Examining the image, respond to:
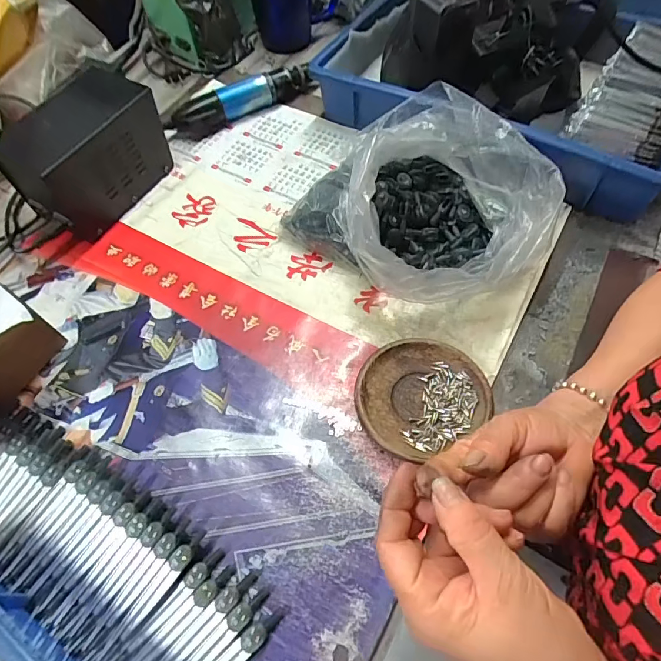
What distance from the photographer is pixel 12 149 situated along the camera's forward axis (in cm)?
59.5

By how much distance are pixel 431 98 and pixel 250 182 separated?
0.231 meters

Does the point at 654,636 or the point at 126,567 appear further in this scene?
the point at 126,567

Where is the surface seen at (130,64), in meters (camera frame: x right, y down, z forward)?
(-0.294, -0.390, 0.649)

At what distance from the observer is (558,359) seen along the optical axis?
41.4 cm

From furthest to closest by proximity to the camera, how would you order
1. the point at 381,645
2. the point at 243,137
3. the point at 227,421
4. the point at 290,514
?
the point at 243,137
the point at 227,421
the point at 290,514
the point at 381,645

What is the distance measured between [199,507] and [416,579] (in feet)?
0.687

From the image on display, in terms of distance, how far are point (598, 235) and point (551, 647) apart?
16.64 inches

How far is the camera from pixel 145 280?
481 mm

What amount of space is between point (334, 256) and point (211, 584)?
0.322 metres

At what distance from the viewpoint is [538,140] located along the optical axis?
44.6 centimetres

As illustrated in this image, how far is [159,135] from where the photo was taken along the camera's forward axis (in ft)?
1.720

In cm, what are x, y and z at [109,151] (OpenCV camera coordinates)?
(-24.2, -19.6, 48.3)

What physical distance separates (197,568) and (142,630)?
0.178ft

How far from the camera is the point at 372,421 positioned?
1.251 ft

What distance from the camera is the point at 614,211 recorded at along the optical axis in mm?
477

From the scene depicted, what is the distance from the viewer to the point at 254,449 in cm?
38.9

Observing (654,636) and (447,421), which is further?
(447,421)

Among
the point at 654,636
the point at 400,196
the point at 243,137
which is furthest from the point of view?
the point at 243,137

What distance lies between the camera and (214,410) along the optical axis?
0.410 metres

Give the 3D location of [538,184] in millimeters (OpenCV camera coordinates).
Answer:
(204, -143, 432)

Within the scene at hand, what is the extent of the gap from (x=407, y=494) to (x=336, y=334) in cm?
21.3
